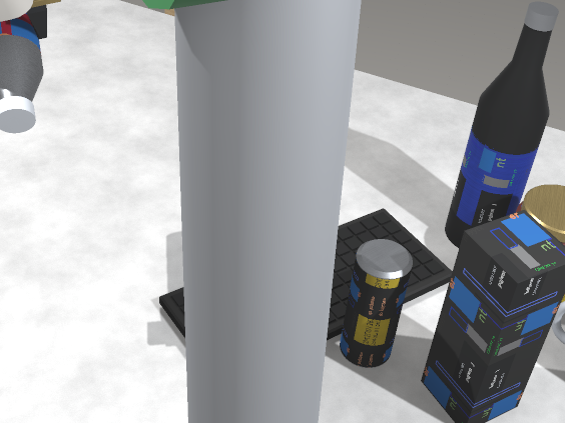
Input: Let me know the depth of the point at 220,394.
Output: Approx. 343 millimeters.
Input: How far back from the lens is the can at pixel 375,302?
Output: Approx. 787 millimeters.
Input: If I'm looking through this camera, how far away is the bottle at pixel 505,132?
Output: Approx. 883 millimeters.
Input: Distance of the box at pixel 496,317 from the lens?
Output: Approx. 707 millimeters.
